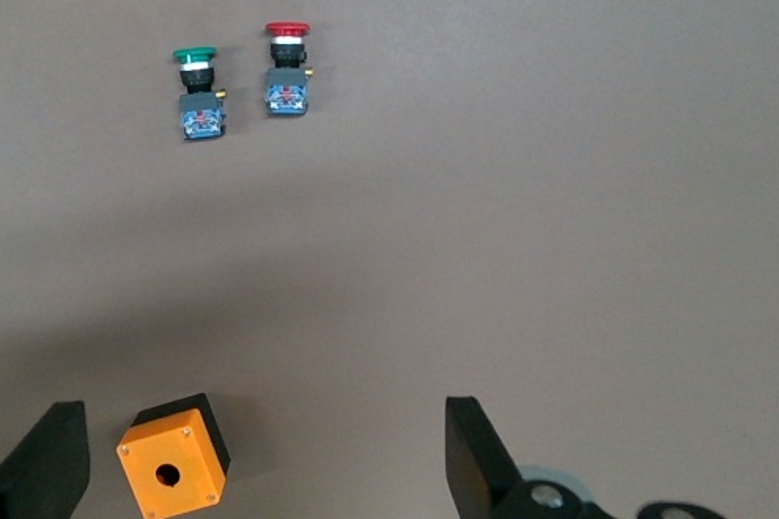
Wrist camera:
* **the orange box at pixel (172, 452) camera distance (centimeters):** 53.2
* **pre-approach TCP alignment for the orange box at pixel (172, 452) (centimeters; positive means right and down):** -10.5, 21.4
